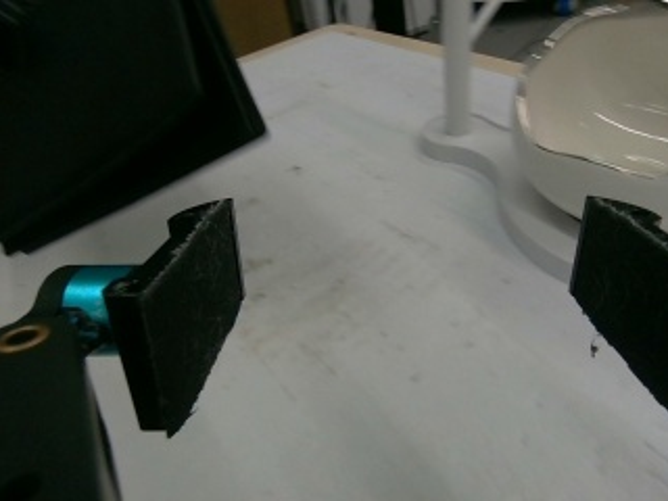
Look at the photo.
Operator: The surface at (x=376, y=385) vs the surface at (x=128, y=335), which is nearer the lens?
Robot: The surface at (x=128, y=335)
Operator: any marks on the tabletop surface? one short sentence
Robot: The white tabletop has faint grey-brown smudges and small dark specks.
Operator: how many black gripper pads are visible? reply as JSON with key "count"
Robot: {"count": 2}
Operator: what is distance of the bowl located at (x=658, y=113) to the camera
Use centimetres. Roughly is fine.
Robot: 25cm
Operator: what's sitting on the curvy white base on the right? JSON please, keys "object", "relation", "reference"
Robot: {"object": "bowl", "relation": "on", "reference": "curvy white base"}
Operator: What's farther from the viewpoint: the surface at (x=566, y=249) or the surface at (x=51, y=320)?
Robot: The surface at (x=566, y=249)
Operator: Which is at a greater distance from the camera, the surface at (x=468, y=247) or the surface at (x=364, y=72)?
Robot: The surface at (x=364, y=72)
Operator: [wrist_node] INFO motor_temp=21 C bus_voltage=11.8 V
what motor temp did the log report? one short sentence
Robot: The log reported a motor temp of 21 C.
